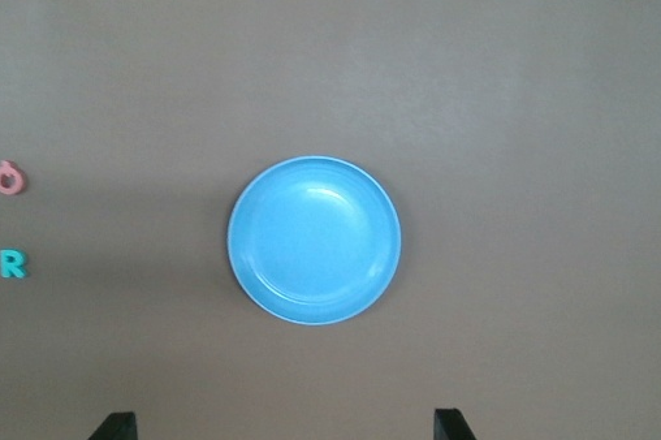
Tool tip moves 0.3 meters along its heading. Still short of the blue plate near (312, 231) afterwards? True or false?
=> True
